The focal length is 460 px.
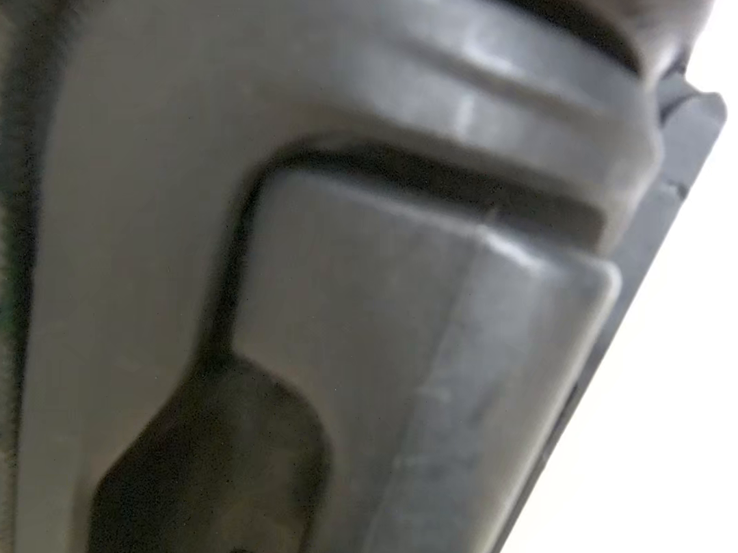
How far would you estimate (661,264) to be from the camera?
221mm

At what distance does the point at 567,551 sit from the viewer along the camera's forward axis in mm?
253

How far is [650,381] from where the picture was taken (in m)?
0.229

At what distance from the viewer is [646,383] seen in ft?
0.754

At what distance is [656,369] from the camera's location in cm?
22.8

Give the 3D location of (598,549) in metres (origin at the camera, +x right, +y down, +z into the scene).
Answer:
(0.126, 0.141, 0.247)

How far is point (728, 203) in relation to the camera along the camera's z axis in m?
0.211

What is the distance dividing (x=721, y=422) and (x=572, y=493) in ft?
0.255

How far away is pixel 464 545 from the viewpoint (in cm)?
5.8

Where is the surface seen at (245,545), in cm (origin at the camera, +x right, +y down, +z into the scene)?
(-2.2, 4.5, 7.7)

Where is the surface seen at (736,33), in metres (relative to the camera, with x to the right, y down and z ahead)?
(0.150, -0.092, 0.203)

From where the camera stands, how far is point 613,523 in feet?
0.798

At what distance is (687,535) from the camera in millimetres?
233
